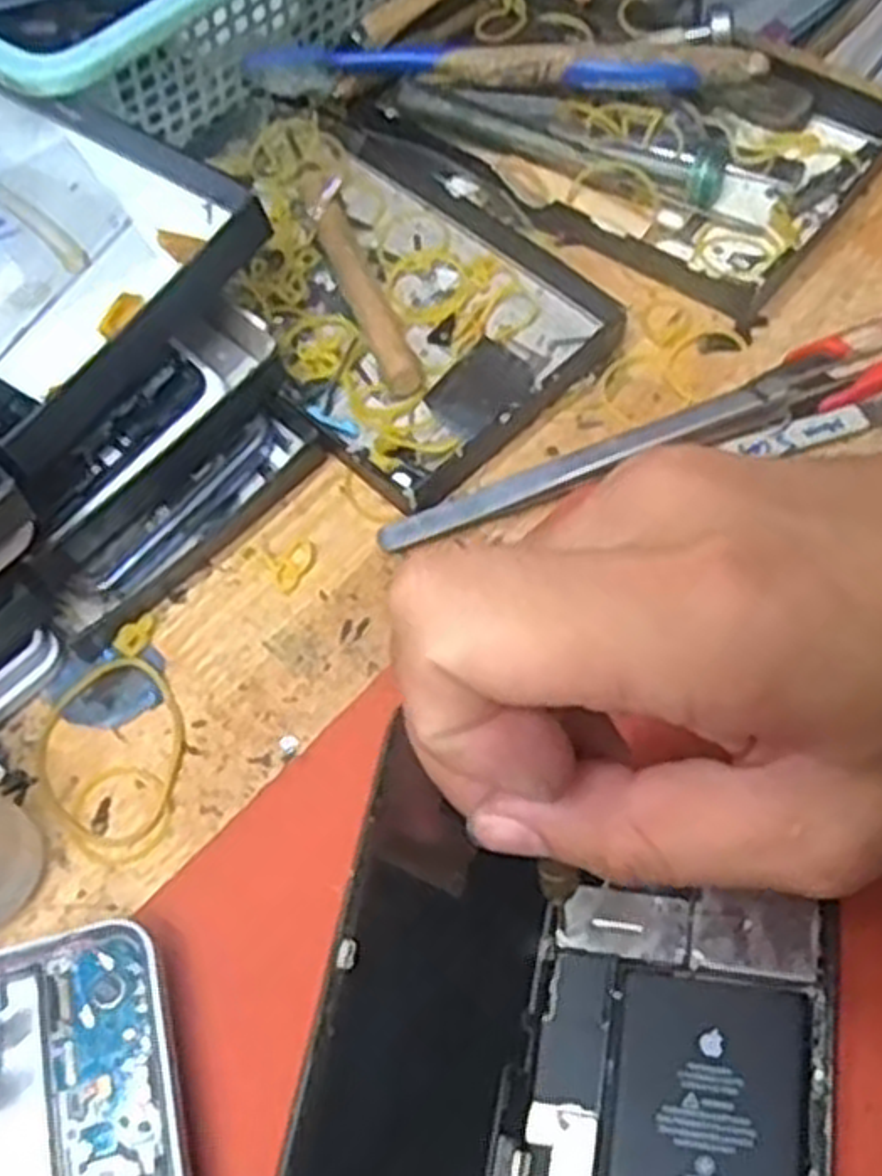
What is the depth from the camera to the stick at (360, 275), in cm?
38.7
